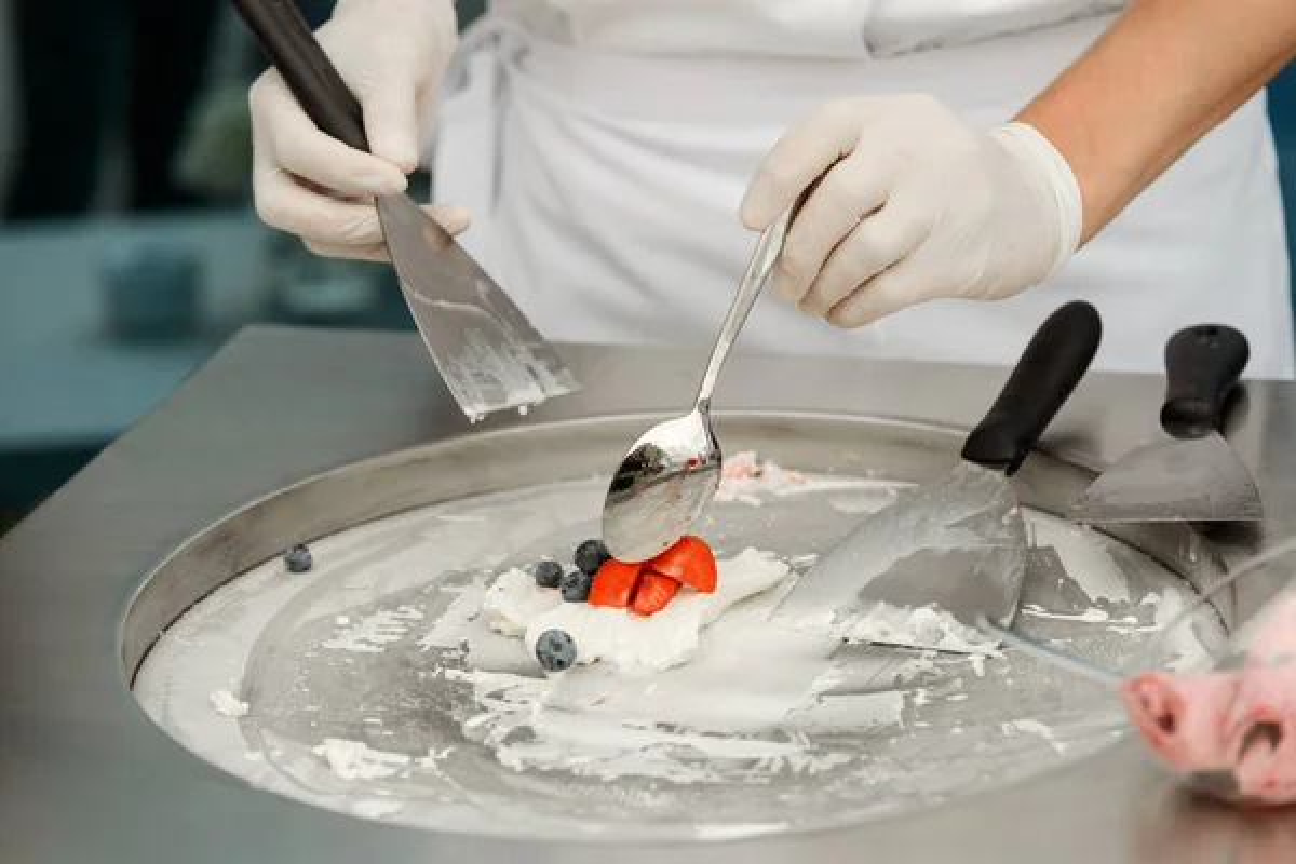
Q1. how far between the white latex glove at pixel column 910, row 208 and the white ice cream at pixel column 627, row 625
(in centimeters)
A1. Roughly 20.2 cm.

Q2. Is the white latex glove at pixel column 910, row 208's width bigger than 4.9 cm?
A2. Yep.

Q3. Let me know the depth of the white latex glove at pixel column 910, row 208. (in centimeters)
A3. Roughly 102.6 cm.

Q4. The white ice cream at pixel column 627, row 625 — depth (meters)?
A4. Roughly 0.977 m.

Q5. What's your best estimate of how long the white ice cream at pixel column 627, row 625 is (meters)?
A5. Roughly 0.113 m.

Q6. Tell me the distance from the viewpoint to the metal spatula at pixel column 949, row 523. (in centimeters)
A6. Roughly 99.8 cm.

